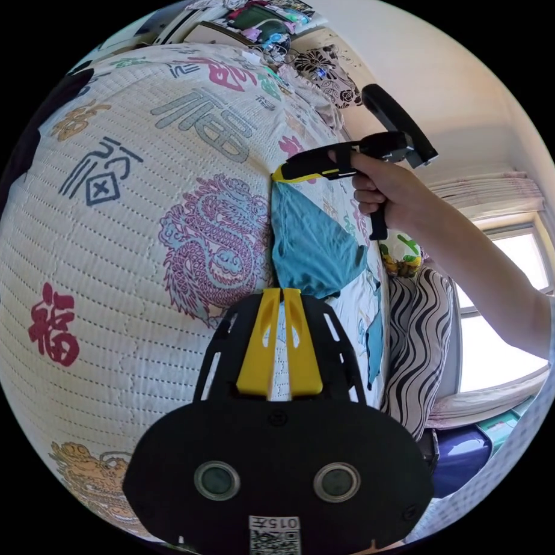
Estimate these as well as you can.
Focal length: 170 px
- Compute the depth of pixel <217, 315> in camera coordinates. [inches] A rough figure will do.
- 5 in
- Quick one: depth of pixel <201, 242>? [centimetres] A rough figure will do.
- 14 cm
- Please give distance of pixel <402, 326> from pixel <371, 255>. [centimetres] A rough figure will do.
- 61 cm
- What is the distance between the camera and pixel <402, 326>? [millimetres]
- 871 mm
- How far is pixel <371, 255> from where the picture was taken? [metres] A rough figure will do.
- 0.65 m
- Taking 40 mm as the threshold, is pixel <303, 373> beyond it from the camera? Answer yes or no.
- Yes
